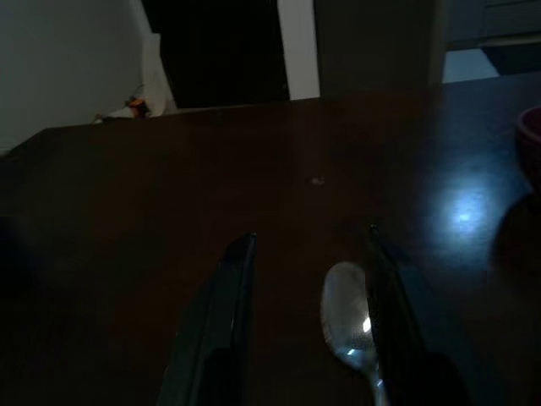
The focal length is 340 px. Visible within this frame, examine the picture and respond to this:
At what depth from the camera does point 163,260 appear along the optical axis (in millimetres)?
303

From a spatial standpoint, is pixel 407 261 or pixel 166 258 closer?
pixel 407 261

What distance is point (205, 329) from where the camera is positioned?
0.068 m

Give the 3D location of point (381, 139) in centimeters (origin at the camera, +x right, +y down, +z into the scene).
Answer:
(13.5, -6.9, 40.9)

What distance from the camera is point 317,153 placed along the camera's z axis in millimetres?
406

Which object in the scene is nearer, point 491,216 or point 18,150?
point 491,216

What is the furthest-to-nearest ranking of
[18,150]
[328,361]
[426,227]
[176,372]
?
[18,150]
[426,227]
[328,361]
[176,372]

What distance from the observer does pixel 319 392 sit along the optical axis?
191mm

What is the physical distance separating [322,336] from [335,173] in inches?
7.49

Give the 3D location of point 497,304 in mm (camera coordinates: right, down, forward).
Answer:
(145, 67, 217)

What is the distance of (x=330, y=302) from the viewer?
0.738ft

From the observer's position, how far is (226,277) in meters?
0.080

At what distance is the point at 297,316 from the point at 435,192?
7.01 inches

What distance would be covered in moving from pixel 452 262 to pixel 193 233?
21.9cm

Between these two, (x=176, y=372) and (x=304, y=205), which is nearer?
(x=176, y=372)

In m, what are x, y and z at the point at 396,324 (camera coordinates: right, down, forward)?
(0.029, 0.028, 0.076)

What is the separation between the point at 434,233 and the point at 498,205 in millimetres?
66

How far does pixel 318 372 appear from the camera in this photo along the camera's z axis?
0.654ft

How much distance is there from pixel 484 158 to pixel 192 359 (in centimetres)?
37.0

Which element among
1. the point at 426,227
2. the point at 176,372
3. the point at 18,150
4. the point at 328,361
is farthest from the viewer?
the point at 18,150

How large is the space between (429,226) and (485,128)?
19.0 cm

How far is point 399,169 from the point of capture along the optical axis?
35.3 cm

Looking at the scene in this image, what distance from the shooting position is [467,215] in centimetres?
28.4
